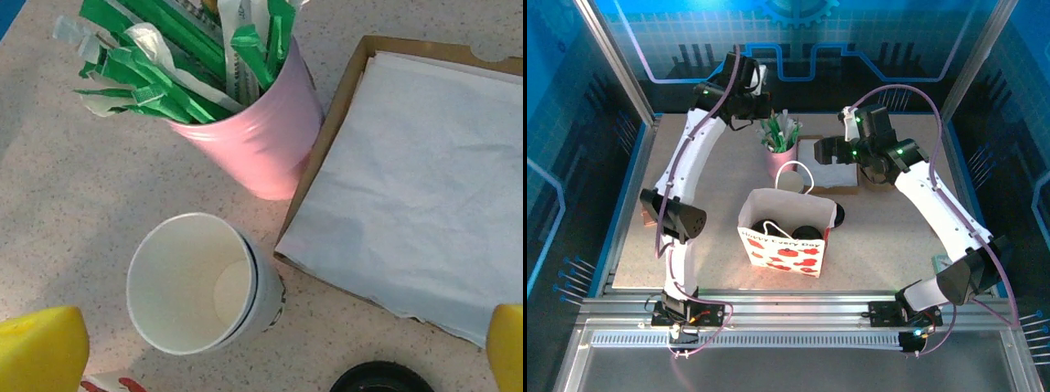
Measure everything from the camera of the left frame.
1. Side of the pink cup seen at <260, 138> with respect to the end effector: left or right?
Pretty sure it's left.
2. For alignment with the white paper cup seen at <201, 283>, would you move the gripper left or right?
Easy: left.
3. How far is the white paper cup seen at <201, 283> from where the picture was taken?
About 0.355 m.
